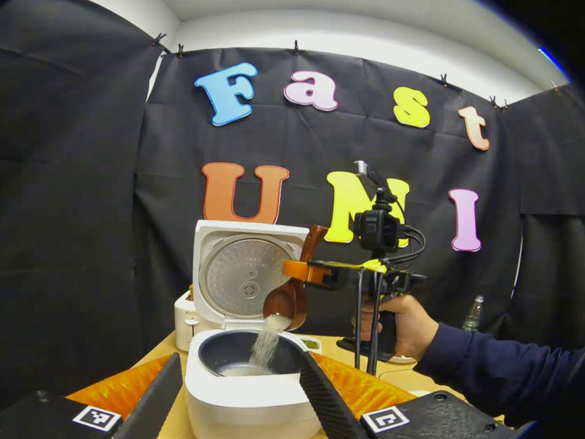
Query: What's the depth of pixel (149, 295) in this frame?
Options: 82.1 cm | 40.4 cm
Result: 82.1 cm
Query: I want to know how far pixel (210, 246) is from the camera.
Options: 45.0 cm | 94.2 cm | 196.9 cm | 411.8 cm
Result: 45.0 cm
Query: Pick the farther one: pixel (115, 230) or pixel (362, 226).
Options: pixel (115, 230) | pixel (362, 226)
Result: pixel (115, 230)
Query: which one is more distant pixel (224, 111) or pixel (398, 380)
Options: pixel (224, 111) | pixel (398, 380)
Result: pixel (224, 111)
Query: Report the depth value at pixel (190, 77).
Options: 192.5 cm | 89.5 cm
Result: 89.5 cm
